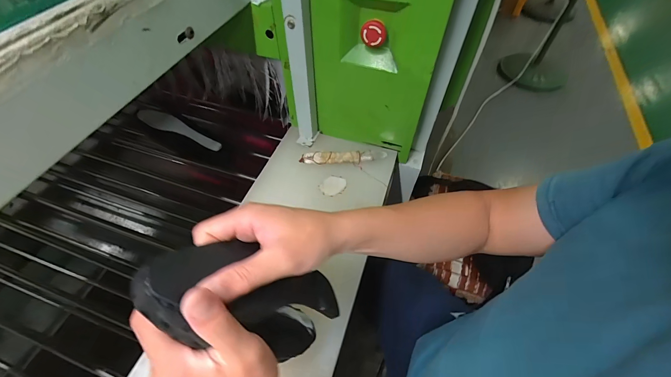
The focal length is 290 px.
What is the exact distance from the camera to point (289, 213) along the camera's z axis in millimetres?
272

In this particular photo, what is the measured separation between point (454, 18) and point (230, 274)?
0.43 m

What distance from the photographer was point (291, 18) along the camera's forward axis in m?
0.42

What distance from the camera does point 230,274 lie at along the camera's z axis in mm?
226

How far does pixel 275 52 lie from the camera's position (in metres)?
0.51

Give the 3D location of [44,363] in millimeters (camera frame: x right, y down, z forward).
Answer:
(-416, 251, 419)

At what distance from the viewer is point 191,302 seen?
0.631ft

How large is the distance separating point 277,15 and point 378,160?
30.1 cm

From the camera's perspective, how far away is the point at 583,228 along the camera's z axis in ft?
0.89

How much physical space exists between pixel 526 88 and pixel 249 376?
2.23 metres

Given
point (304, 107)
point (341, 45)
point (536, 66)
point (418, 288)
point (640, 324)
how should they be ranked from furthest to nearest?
point (536, 66)
point (418, 288)
point (304, 107)
point (341, 45)
point (640, 324)

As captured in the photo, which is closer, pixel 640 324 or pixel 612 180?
pixel 640 324

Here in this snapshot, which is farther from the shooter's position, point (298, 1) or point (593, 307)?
point (298, 1)

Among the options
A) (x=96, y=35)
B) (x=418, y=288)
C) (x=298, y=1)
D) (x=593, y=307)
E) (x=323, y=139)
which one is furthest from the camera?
(x=418, y=288)

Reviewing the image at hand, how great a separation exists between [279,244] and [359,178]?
317 millimetres

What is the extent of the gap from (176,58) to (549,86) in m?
2.36

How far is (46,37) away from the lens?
0.749 feet

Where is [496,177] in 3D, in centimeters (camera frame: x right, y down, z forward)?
(103.5, -6.8, 188.9)

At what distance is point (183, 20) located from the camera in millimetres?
344

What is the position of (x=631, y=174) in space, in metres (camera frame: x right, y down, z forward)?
(0.255, -0.012, 0.253)

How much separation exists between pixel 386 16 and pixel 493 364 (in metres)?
0.46

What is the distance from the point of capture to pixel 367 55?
46.9 centimetres

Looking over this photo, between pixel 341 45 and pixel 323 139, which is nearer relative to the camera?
pixel 341 45
